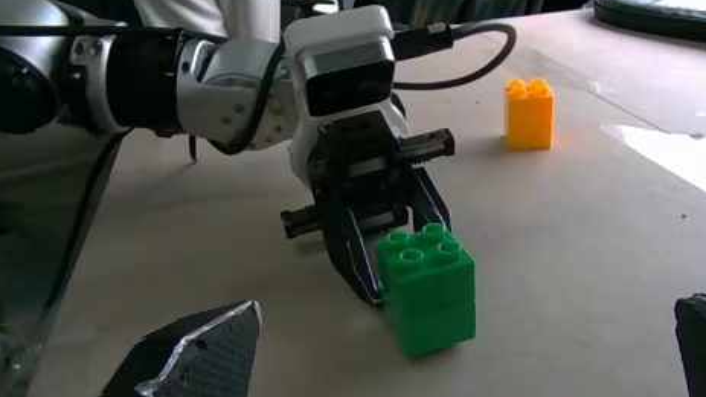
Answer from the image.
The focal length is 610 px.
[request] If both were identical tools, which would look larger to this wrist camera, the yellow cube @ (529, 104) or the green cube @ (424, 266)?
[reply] The green cube.
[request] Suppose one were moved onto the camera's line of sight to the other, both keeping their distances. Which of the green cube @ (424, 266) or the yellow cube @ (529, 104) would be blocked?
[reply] The yellow cube.
